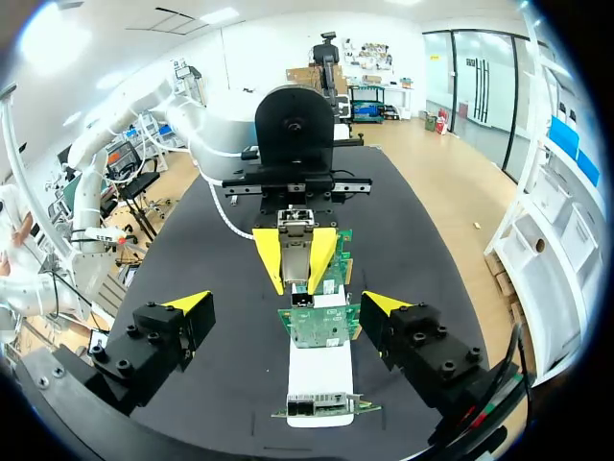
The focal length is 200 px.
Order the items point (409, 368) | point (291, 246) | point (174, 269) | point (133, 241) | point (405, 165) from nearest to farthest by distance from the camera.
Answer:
1. point (409, 368)
2. point (291, 246)
3. point (174, 269)
4. point (133, 241)
5. point (405, 165)

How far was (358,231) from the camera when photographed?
14.98 inches

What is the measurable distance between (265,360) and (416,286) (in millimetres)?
253

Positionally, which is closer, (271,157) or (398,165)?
(271,157)

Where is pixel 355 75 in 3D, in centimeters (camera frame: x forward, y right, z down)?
(310.8, 121.4, -295.2)

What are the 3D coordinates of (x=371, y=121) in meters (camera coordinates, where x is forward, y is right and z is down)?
(3.282, 1.459, -1.929)

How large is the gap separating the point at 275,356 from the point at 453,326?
26.4cm

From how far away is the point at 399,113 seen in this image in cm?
335.9

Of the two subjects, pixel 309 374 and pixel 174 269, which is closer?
pixel 309 374

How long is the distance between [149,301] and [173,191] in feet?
8.550

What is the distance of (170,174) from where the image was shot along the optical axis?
2.956 meters

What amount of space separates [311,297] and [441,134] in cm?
409.5

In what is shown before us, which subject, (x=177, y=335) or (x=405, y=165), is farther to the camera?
(x=405, y=165)

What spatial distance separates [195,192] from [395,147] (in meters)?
2.640

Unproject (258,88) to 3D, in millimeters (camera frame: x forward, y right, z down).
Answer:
(3219, -686, -2581)

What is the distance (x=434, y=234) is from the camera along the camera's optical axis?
1.107 feet

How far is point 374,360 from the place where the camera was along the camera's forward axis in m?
0.204

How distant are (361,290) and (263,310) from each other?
153 millimetres

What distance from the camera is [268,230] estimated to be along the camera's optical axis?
0.161 metres

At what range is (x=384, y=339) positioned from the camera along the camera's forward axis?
7.2 cm

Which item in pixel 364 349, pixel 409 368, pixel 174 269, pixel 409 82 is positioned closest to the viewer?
pixel 409 368

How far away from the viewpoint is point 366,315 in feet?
0.314

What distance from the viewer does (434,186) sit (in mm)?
1661
